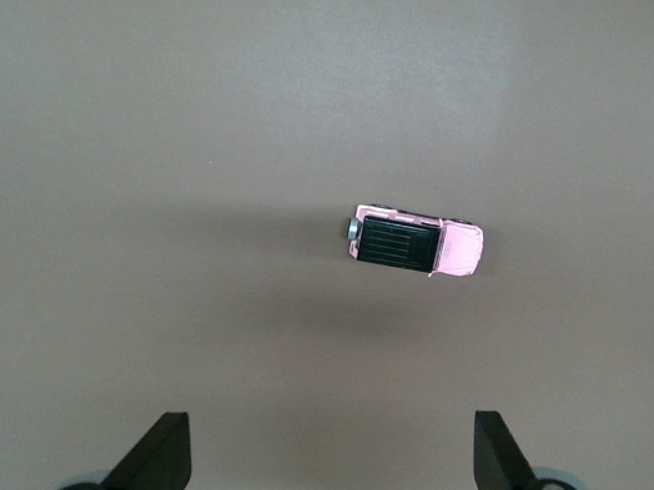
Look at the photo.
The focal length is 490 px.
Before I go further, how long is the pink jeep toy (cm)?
12.4 centimetres
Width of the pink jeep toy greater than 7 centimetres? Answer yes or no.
no
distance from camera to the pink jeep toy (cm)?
43.2 centimetres
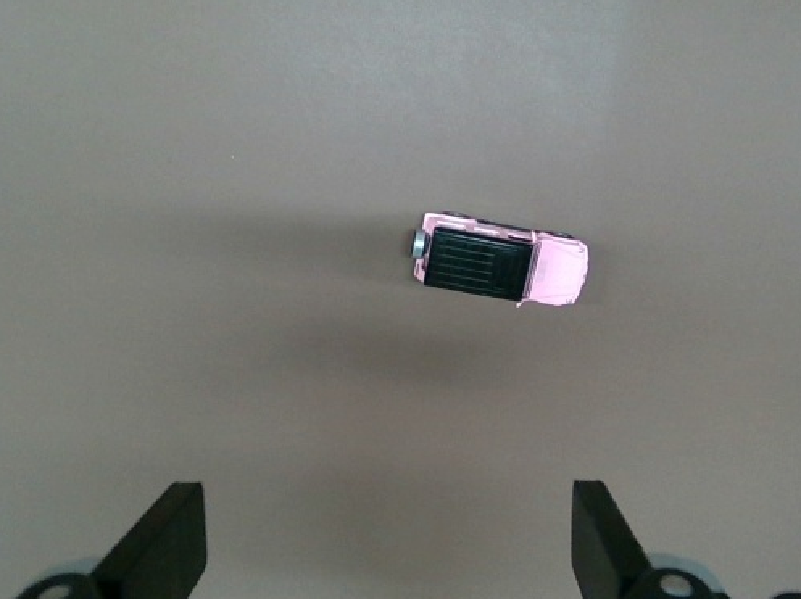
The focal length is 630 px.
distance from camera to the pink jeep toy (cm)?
42.8 centimetres
